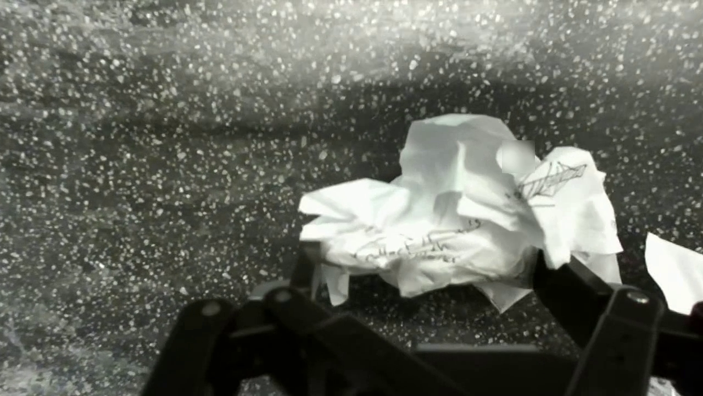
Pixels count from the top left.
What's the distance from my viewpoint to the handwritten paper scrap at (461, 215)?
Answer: 5.2 inches.
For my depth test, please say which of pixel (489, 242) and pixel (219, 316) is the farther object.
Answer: Pixel (489, 242).
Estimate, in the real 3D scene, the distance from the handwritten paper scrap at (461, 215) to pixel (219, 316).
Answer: 3.1 inches.
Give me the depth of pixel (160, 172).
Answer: 7.2 inches.
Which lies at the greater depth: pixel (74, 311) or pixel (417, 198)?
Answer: Pixel (74, 311).
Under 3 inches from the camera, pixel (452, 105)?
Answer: Nope.
